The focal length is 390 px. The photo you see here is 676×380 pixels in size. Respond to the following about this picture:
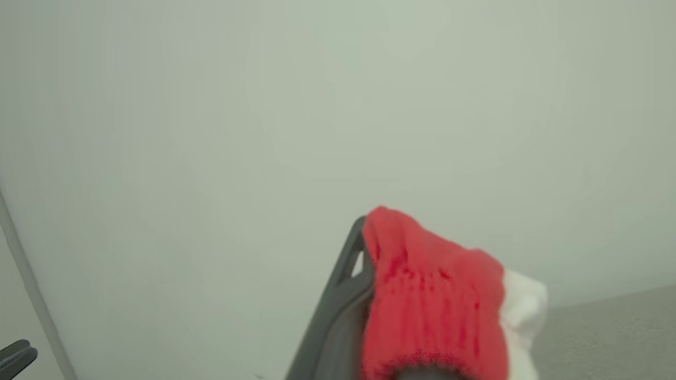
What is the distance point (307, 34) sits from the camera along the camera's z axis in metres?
0.770

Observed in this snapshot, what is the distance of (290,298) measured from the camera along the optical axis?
880 millimetres

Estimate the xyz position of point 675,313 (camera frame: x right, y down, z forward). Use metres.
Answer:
(0.423, 0.155, 0.454)

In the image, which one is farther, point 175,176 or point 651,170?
point 175,176

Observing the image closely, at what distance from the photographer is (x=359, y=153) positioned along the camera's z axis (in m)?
0.797

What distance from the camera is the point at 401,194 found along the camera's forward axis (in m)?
0.799

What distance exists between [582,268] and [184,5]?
955mm

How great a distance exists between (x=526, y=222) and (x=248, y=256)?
59.2 centimetres

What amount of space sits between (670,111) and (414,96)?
18.44 inches

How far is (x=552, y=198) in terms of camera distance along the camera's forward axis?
75.0cm

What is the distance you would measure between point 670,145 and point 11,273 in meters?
1.427

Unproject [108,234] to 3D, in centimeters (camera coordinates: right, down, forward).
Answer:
(-52.7, 10.4, 92.0)

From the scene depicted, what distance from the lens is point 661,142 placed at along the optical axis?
0.699 m

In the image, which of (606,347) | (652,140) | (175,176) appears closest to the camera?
(606,347)

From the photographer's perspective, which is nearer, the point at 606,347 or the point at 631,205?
the point at 606,347

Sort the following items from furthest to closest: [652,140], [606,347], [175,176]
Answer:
[175,176], [652,140], [606,347]

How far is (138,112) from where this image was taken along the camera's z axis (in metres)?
0.860

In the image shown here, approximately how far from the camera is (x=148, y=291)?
93.0 centimetres

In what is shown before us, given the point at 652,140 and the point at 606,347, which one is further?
the point at 652,140

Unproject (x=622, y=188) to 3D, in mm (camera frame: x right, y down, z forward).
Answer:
(547, -3, 724)

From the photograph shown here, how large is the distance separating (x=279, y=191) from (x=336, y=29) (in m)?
0.338

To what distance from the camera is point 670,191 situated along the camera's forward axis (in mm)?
711

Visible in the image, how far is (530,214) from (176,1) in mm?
815
